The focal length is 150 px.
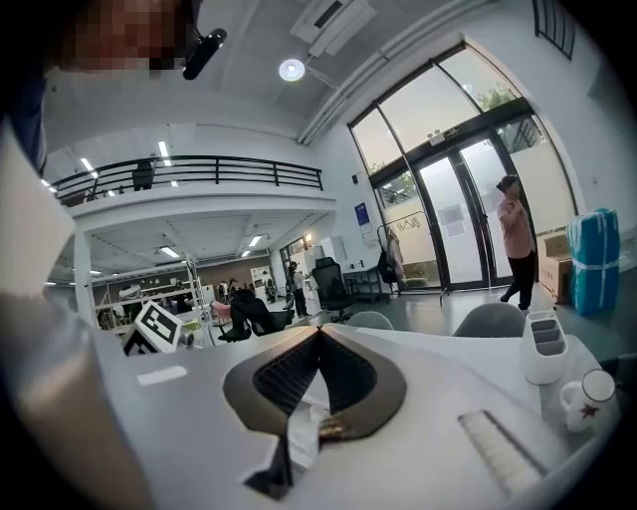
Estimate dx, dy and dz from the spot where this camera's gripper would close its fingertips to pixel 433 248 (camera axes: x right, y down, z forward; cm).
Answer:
(191.9, -12.7, 211.0)

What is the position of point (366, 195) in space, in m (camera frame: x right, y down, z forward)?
(0.915, -1.152, 2.851)

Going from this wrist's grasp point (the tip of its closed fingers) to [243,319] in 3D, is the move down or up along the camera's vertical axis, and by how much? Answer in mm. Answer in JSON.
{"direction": "down", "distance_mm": 1088}

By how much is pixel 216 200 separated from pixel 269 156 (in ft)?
5.661

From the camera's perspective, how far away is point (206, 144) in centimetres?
220.8

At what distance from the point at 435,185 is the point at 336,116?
2.820 metres

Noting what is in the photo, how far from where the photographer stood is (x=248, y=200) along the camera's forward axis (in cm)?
236.3

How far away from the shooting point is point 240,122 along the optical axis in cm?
259.0

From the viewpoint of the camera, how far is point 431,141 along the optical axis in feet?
5.928

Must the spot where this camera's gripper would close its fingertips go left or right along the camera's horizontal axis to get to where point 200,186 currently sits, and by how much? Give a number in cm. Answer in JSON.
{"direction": "left", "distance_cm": 188.4}

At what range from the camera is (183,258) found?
3.985 m

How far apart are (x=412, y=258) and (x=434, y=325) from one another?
1365mm

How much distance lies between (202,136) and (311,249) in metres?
3.652

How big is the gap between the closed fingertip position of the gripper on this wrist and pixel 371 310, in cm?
269.4

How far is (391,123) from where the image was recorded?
2.270 metres

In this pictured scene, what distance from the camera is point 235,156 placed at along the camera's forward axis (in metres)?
2.450

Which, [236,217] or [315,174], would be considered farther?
[315,174]

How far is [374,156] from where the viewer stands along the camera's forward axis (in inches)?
108.93

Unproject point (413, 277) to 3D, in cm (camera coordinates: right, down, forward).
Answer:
(175.3, 46.7, 257.8)

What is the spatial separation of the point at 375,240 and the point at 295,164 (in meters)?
2.559

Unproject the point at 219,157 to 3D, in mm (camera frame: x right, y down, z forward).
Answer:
(-1943, -1813, 2257)

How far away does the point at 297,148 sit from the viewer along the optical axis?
351.2 cm

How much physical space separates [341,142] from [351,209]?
1640 mm

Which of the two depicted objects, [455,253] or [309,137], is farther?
[309,137]

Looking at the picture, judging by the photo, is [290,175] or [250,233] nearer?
[290,175]

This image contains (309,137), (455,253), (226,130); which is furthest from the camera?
(309,137)

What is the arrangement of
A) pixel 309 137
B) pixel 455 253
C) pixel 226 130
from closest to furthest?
pixel 455 253, pixel 226 130, pixel 309 137
